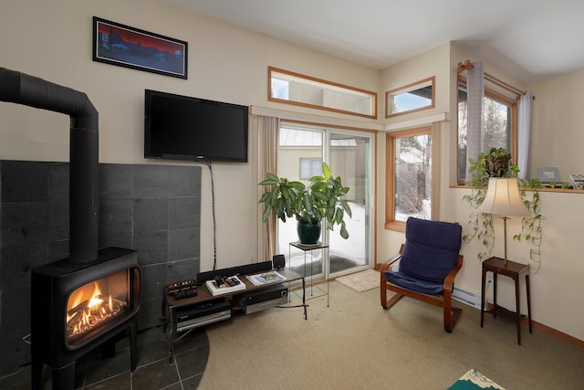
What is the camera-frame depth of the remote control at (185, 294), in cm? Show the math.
Opposite edges: (173, 295), (197, 290)
True span across the view ≈ 21.3 cm
Span in the image = √((197 - 173)² + (295 - 290)²) = 25 px
Focal length ≈ 260 px
Distance from the camera = focal length × true span / span in the image = 260 × 21.3 / 25 = 221.5 cm
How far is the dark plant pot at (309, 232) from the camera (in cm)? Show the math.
Opposite edges: (308, 221), (308, 245)
True span across the view ≈ 28.0 cm
Span in the image = 245 - 221 = 24 px
Distance from the camera = focal length × true span / span in the image = 260 × 28.0 / 24 = 303.3 cm
